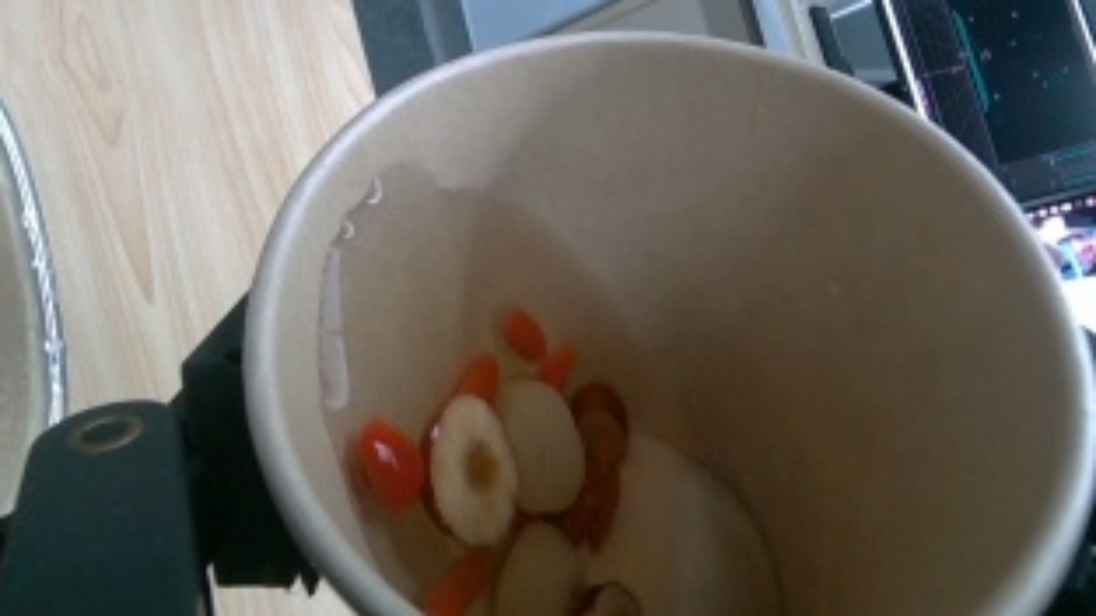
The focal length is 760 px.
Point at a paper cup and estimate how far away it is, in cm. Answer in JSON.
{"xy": [814, 208], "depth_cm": 10.0}
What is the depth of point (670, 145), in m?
0.11
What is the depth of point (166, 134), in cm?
36.1
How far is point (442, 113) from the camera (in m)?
0.09
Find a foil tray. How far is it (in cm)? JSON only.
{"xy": [12, 211], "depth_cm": 17.6}
